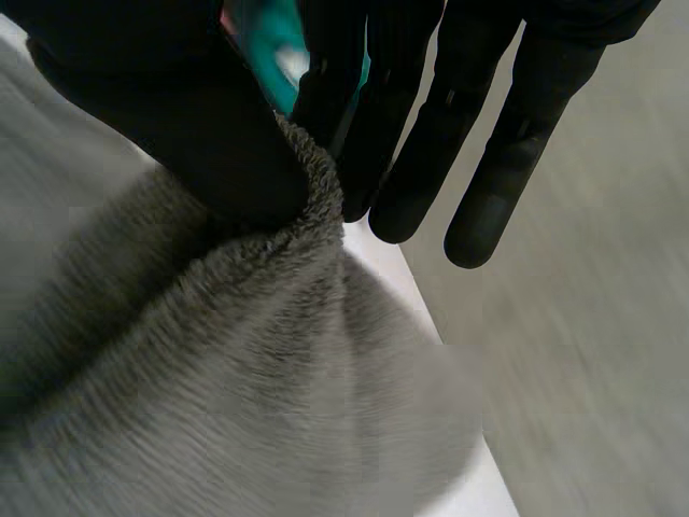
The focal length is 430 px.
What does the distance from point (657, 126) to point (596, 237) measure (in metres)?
0.177

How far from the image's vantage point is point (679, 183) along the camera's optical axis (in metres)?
0.561

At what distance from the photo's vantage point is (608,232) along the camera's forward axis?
59.2 cm

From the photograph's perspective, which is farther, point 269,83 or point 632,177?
point 632,177

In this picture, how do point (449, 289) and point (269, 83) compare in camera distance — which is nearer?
point (269, 83)

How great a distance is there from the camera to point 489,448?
60.1cm

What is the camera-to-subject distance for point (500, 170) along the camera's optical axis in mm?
129

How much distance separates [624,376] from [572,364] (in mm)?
61

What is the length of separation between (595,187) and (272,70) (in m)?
0.484

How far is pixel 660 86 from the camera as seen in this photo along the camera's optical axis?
603 millimetres

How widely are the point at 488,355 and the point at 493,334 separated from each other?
33 mm

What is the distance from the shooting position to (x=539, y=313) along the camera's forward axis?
613 millimetres

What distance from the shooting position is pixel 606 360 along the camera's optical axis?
1.823 ft

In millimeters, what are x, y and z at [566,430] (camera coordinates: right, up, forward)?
(301, -233, 560)

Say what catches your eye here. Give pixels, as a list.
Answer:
- towel [226, 378]

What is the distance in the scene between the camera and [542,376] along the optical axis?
591mm

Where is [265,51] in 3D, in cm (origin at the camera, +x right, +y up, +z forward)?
(-8.1, 21.8, 45.1)
